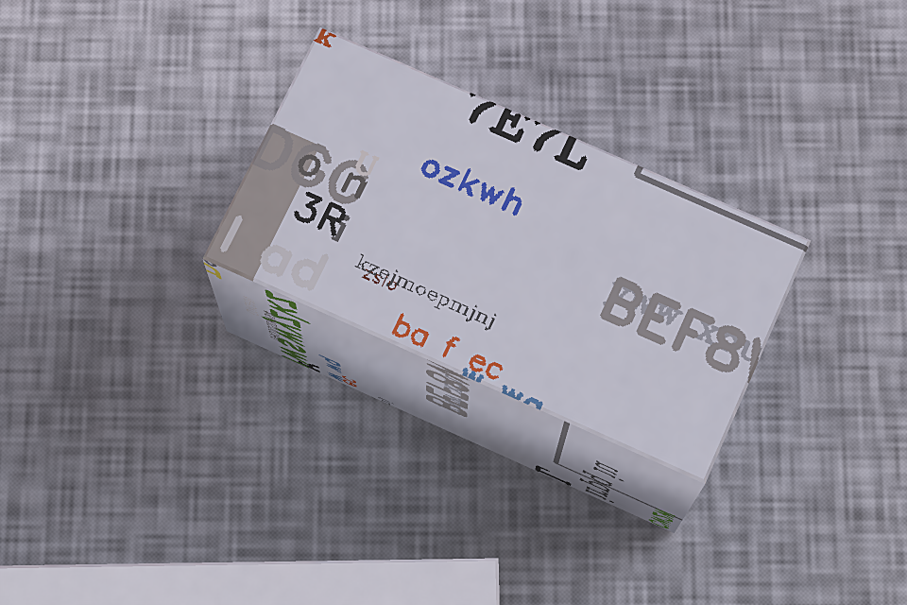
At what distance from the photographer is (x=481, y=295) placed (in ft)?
1.894

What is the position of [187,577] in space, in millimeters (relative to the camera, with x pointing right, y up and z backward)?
(-65, -67, -557)

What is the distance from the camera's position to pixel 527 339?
574 mm

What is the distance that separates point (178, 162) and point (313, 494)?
10.6cm

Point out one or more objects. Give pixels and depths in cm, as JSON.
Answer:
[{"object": "box", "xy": [500, 279], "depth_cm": 57.8}]

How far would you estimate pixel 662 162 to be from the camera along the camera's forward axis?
666 millimetres

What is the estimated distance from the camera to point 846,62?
2.213 ft

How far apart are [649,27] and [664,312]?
131 mm

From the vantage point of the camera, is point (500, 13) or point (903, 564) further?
point (500, 13)

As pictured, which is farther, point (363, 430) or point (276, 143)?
point (363, 430)

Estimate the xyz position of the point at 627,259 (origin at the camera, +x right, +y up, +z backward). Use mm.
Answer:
(44, 11, -580)

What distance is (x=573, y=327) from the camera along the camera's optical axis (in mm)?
575

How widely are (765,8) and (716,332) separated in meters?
0.142

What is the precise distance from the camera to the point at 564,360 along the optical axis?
0.573 m

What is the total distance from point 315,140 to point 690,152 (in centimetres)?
13.1

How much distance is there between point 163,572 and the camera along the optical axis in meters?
0.557

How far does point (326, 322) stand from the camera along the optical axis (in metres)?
0.585

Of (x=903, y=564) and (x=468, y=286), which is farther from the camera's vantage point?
(x=903, y=564)
